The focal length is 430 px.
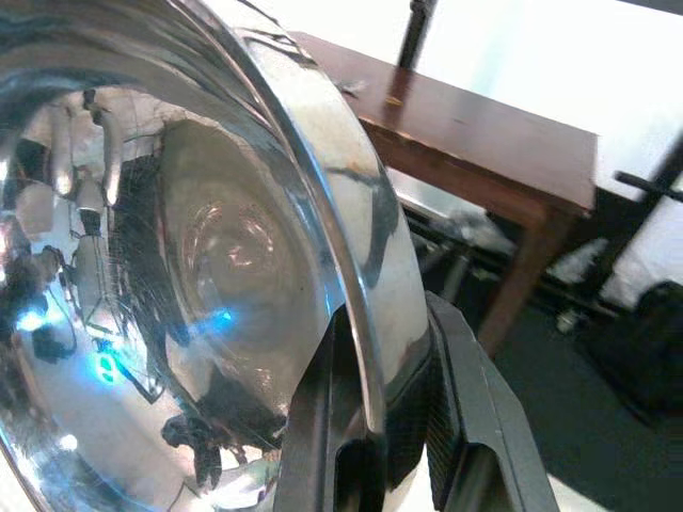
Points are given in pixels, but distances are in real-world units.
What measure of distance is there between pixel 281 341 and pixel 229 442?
0.149 feet

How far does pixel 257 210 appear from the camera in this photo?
114 mm

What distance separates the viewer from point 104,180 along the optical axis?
0.464ft

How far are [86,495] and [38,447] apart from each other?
0.085ft

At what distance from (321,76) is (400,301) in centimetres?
3.9

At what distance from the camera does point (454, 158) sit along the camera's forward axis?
0.794 meters

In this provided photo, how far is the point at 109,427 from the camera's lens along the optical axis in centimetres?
16.1

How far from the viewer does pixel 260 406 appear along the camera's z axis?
137 mm

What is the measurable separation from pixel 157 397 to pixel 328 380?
4.53 inches

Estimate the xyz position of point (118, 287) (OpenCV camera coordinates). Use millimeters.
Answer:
(-80, 14, 157)

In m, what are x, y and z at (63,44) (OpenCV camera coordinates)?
(-0.070, -0.051, 0.109)

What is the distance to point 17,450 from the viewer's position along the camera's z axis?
0.157m

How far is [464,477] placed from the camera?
0.065 meters

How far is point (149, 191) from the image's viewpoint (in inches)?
5.36

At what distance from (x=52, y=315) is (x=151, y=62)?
11.4 cm

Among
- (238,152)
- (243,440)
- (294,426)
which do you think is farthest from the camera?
(243,440)

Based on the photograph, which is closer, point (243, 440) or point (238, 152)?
point (238, 152)

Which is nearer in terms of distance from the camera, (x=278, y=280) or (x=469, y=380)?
(x=469, y=380)

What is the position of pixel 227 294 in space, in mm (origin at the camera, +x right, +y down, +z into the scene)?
(-36, 15, 137)

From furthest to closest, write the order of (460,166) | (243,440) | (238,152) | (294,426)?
(460,166) → (243,440) → (238,152) → (294,426)

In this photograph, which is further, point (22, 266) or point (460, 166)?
point (460, 166)

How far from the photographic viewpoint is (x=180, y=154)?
4.76 inches

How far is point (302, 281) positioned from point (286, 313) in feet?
0.048
